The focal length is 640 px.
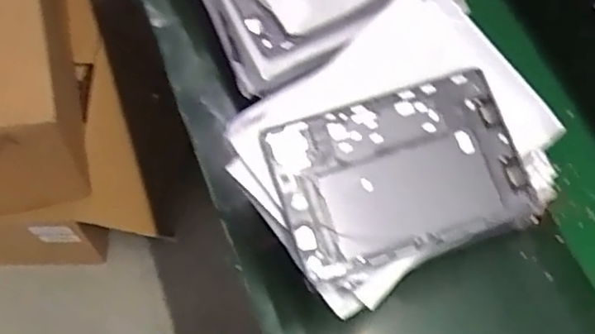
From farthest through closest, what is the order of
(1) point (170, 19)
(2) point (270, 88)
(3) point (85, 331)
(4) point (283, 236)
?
(3) point (85, 331) > (1) point (170, 19) > (2) point (270, 88) > (4) point (283, 236)

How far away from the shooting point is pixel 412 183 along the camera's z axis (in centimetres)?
65.2

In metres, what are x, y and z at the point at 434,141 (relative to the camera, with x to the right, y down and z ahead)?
(0.144, -0.026, 0.669)

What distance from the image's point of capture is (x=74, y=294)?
55.26 inches

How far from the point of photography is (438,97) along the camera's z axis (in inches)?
26.64

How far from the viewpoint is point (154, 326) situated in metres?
1.390

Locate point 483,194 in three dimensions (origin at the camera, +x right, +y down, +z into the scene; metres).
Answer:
(0.190, 0.028, 0.650)

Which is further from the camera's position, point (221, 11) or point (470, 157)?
point (221, 11)

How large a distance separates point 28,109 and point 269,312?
497mm

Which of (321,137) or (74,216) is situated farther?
(74,216)

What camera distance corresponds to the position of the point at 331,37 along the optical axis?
74.8 centimetres

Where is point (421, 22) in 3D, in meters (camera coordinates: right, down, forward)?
(0.138, -0.160, 0.707)

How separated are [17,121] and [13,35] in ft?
0.440

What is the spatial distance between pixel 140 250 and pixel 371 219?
896 mm

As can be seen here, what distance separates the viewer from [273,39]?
75.0 centimetres

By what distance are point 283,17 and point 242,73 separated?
85 millimetres

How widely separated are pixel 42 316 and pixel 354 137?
3.349 ft

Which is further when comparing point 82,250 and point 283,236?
point 82,250

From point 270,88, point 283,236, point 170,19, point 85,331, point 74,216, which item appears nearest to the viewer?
point 283,236

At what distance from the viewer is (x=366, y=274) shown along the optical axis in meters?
0.622

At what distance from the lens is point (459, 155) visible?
2.192 feet

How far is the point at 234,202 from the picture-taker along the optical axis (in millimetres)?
791

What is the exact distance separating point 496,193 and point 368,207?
0.430 feet
